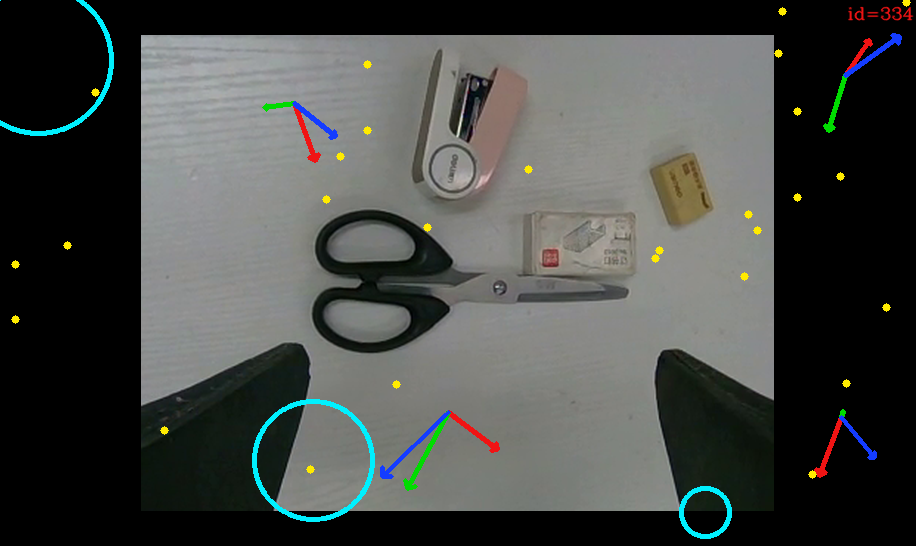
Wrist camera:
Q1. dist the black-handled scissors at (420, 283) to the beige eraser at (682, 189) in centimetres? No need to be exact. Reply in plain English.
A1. Somewhere around 14 centimeters.

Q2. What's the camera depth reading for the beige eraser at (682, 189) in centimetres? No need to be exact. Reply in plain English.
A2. About 29 centimeters.

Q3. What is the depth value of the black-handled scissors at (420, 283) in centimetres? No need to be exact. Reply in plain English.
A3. It's about 27 centimeters away.

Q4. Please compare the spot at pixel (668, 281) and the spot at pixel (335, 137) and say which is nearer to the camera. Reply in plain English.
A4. The spot at pixel (335, 137) is closer.

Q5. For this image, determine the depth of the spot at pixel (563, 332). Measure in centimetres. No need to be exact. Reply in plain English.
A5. Close to 29 centimeters.

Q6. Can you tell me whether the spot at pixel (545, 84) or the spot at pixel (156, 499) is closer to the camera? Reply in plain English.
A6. Closer: the spot at pixel (156, 499)

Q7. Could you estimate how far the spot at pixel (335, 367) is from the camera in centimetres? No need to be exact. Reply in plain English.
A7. The spot at pixel (335, 367) sits about 27 centimeters away.

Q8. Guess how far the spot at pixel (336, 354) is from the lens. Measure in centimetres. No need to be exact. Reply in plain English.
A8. I'd say 27 centimeters.

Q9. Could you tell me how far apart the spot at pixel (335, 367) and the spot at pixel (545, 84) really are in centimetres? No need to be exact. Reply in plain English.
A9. It's about 17 centimeters.

